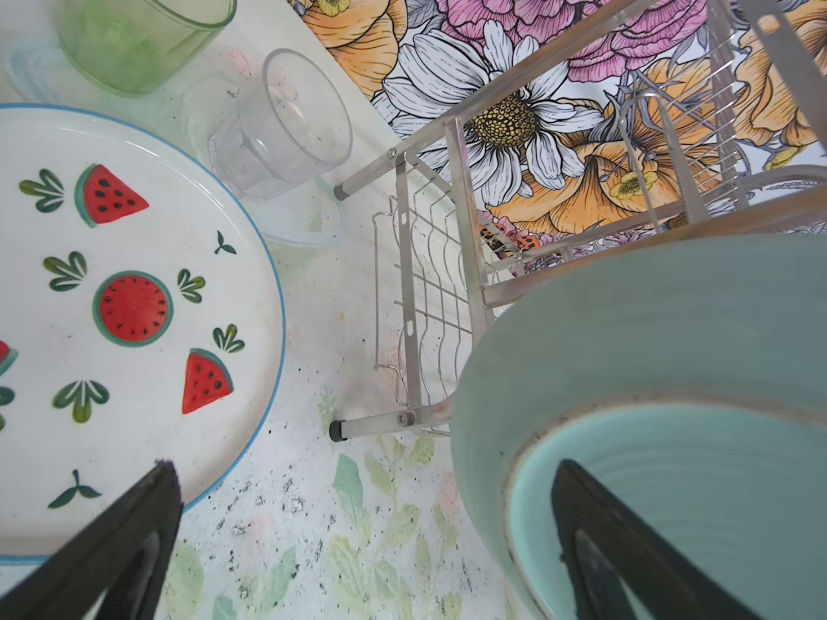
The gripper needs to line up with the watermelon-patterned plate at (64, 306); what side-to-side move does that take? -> It comes to 149 millimetres left.
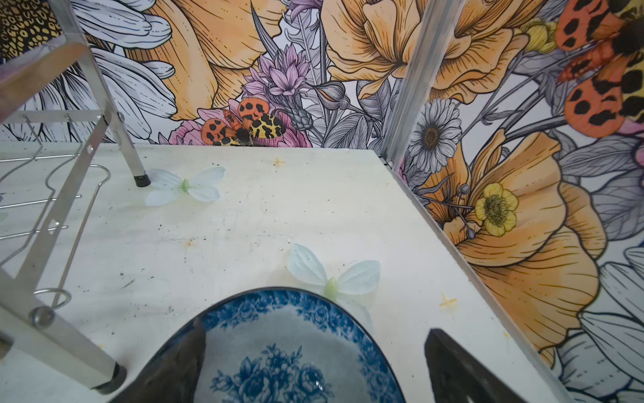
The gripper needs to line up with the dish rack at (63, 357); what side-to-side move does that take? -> It comes to 130 millimetres left.
